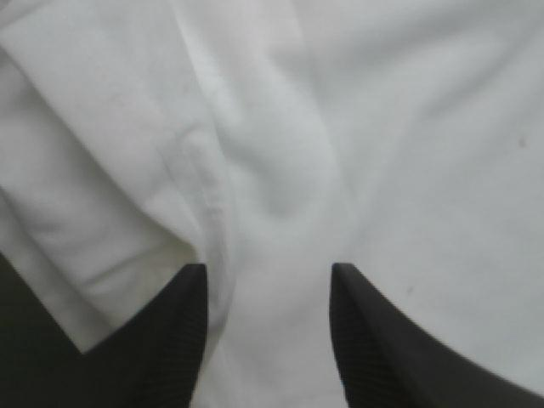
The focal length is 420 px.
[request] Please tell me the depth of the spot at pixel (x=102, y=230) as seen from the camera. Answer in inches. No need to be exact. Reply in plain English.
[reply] The spot at pixel (x=102, y=230) appears at a camera distance of 6 in.
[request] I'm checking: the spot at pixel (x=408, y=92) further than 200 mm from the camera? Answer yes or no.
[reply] no
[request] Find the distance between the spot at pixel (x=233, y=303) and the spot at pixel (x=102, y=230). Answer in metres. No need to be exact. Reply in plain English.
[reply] The segment joining the spot at pixel (x=233, y=303) and the spot at pixel (x=102, y=230) has a length of 0.06 m.
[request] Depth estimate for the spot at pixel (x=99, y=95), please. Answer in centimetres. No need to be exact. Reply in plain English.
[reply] The spot at pixel (x=99, y=95) sits 13 cm from the camera.
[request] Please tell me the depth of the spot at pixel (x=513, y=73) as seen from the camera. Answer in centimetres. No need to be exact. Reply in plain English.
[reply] The depth of the spot at pixel (x=513, y=73) is 17 cm.
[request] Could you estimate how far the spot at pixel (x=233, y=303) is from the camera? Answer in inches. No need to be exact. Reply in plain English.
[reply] The depth of the spot at pixel (x=233, y=303) is 7 in.
